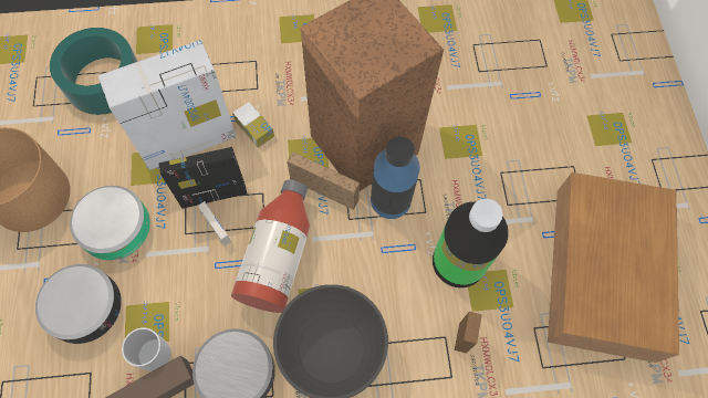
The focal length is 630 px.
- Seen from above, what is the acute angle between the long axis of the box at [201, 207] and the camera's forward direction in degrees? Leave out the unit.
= 39
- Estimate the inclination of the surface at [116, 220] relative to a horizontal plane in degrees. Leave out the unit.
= 0
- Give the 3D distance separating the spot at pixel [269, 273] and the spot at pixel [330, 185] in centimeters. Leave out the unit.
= 13
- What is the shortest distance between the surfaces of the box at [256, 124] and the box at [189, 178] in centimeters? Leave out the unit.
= 5
